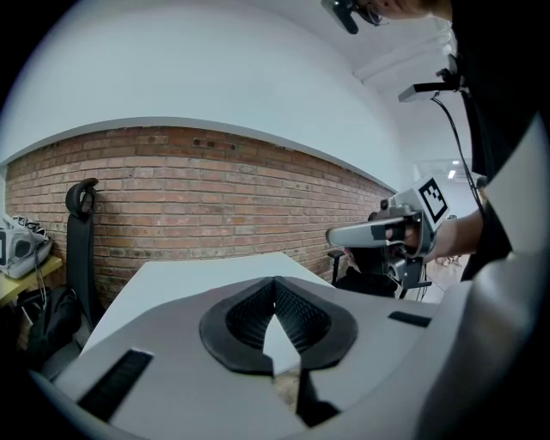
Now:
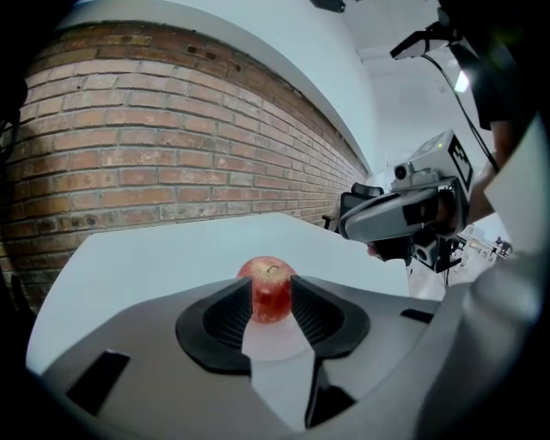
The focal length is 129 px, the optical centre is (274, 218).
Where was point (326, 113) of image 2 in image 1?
[322, 157]
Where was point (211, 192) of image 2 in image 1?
[223, 241]
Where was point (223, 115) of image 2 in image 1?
[226, 188]
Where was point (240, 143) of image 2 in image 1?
[241, 205]
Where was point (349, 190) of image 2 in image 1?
hidden
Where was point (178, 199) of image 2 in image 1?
[201, 245]
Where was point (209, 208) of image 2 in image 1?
[221, 250]
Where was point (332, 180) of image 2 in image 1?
[343, 214]
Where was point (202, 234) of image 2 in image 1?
[212, 269]
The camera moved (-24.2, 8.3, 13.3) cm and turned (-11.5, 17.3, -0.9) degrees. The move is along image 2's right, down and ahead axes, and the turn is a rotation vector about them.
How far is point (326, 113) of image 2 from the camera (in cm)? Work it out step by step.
Same point in image 1: (322, 157)
Lens distortion: too large to triangulate
Depth by eye ≈ 67.4 cm
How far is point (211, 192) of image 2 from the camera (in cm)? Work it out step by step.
Same point in image 1: (223, 241)
Lens distortion: small
Corrected for the turn = (223, 241) rotated by (11.5, -17.3, 0.9) degrees = (171, 215)
Disparity in x = 171 - 211 = -40 px
Pixels from centre = 171 - 274 = -103 px
Depth = (focal length · move right - pixels from centre · move ahead) / disparity = (129 · (-24.2) - (-103) · 13.3) / (-40) = (-3121.8 - (-1369.9)) / (-40) = -1751.9 / (-40) = 43.8 cm
